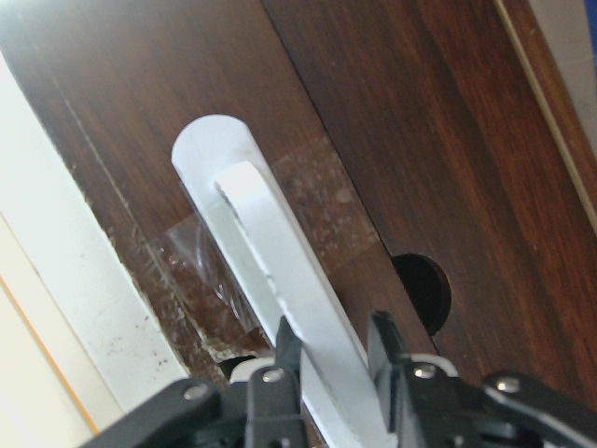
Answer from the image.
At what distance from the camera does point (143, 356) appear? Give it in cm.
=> 16.8 cm
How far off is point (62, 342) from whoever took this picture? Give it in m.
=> 0.163 m
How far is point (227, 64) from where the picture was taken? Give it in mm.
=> 167 mm
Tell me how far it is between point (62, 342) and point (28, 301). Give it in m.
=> 0.019 m
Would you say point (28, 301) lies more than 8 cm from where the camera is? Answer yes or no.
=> Yes
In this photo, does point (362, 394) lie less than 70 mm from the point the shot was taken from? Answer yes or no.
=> No
